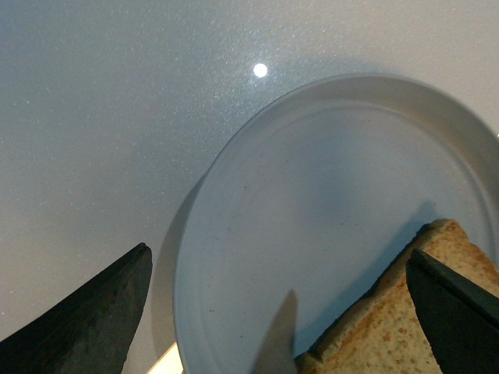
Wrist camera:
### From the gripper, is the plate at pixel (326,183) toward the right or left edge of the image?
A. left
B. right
B. right

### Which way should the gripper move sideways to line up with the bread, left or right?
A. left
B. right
B. right

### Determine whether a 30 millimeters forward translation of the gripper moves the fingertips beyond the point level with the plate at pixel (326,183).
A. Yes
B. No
B. No

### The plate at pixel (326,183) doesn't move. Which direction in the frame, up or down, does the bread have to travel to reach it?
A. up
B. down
A. up

